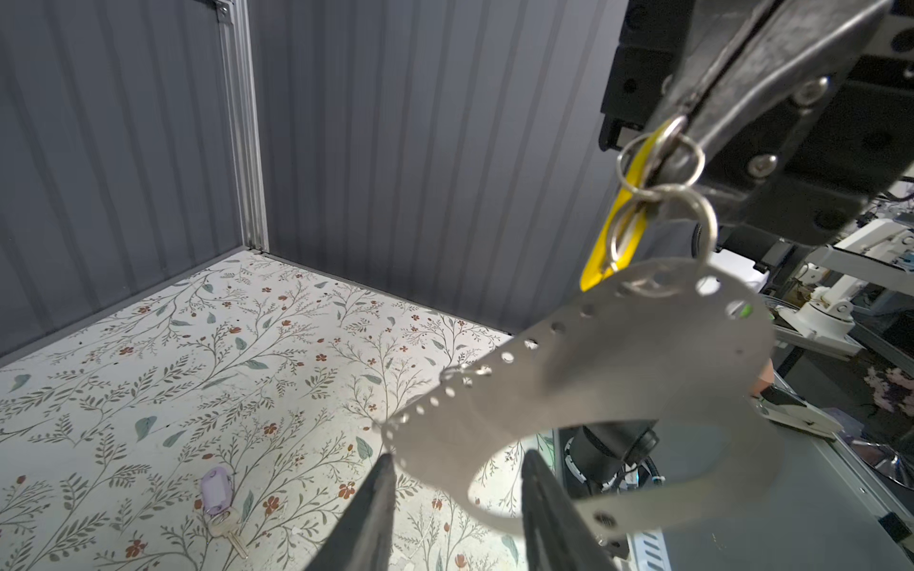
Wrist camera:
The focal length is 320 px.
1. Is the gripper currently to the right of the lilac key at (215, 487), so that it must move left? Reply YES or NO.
YES.
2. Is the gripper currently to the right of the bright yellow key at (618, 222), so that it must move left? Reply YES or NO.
NO.
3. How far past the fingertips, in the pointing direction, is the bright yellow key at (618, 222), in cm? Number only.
2.1
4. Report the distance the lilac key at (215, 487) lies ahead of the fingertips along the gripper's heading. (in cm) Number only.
14.8
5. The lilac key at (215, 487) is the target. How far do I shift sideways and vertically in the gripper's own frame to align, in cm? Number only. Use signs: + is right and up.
(-25.4, -24.2)
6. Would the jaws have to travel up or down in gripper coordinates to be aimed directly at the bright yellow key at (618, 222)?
up
